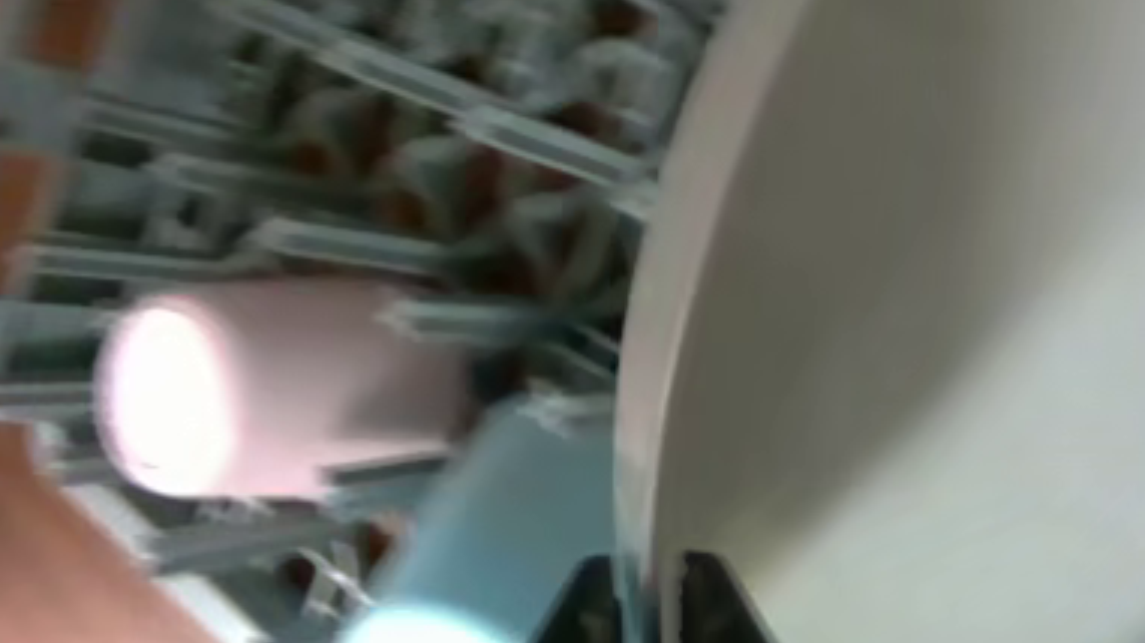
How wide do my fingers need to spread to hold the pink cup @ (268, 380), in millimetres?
61

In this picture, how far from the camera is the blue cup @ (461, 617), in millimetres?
204

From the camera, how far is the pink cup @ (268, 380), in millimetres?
257

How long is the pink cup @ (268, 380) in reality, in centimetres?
10.4

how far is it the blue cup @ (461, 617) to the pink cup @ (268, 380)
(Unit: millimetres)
92

